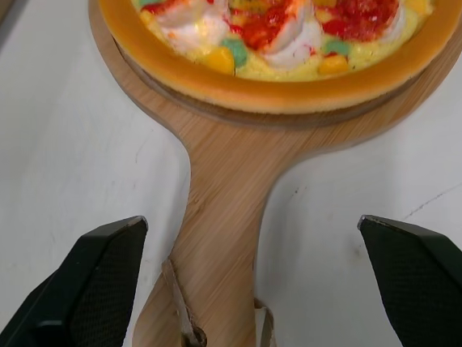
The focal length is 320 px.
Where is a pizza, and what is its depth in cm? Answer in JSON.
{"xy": [252, 40], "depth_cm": 12.6}
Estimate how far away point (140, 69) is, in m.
0.14
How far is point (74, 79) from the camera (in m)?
0.17
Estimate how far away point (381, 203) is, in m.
0.14
